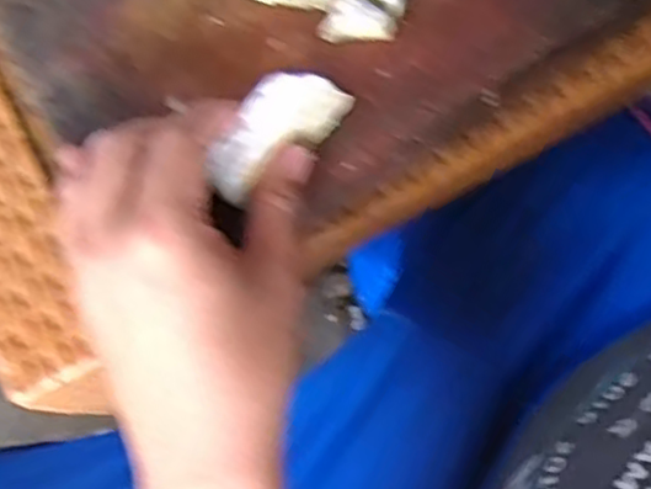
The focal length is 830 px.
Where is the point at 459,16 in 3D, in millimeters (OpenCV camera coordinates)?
(65, -110, 402)

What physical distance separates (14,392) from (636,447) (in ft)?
0.921

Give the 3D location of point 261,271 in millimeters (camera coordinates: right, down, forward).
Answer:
(-26, 11, 331)

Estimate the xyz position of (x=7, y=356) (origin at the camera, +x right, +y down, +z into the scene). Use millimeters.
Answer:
(-153, 54, 397)

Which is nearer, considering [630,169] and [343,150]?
[343,150]

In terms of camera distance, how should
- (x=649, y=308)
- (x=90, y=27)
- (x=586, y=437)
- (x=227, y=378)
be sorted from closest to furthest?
(x=227, y=378), (x=586, y=437), (x=90, y=27), (x=649, y=308)

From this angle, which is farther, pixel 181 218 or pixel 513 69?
pixel 513 69

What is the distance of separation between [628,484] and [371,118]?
0.191 meters

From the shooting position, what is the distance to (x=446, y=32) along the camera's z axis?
0.399 m

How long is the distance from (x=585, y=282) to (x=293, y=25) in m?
0.240

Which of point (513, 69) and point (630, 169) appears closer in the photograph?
point (513, 69)

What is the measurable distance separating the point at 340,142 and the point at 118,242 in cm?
11.8

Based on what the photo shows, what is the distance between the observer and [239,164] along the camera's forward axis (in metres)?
0.353

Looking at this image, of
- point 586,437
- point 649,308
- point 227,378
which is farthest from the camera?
point 649,308

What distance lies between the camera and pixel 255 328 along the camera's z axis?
12.44 inches

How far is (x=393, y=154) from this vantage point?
0.384m

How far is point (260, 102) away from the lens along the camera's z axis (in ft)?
1.176

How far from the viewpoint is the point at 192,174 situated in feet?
1.062

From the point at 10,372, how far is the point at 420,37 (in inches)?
9.99

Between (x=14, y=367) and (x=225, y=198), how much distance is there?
13.7cm

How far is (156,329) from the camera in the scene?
310 mm

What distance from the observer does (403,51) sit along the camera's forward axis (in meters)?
0.397

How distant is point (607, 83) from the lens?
42.5 centimetres
